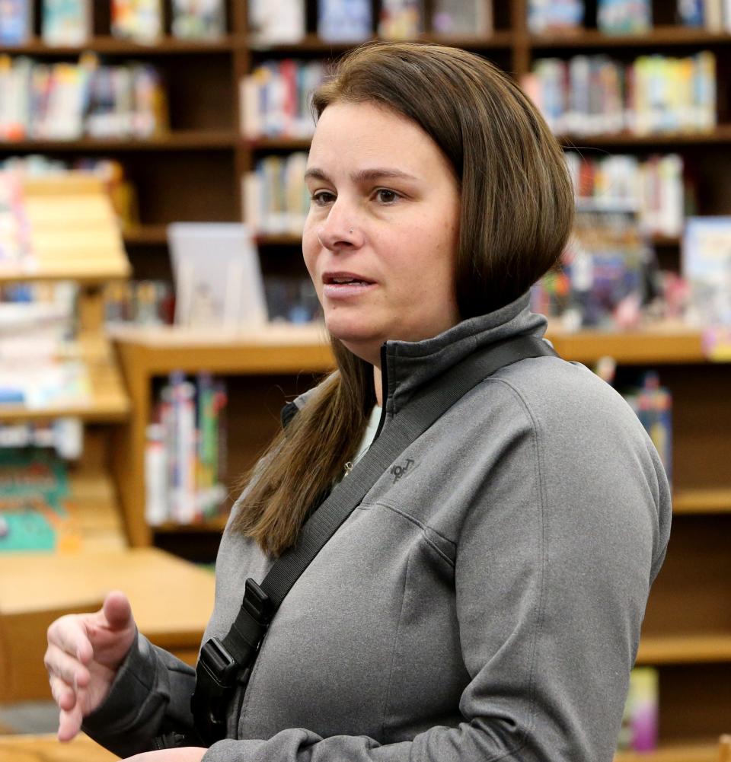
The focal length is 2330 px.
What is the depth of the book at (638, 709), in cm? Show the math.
Opposite edges: (643, 666), (637, 752)
Real size ≈ 21.9 cm
Size in pixels = √((643 - 637)² + (752 - 666)²) = 86 px
Distance = focal length · real size / size in pixels = 2330 · 21.9 / 86 = 593.3 cm
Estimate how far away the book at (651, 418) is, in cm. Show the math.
Opposite edges: (625, 395), (671, 482)
Real size ≈ 25.0 cm
Size in pixels = √((671 - 625)² + (482 - 395)²) = 98 px
Distance = focal length · real size / size in pixels = 2330 · 25.0 / 98 = 594.4 cm
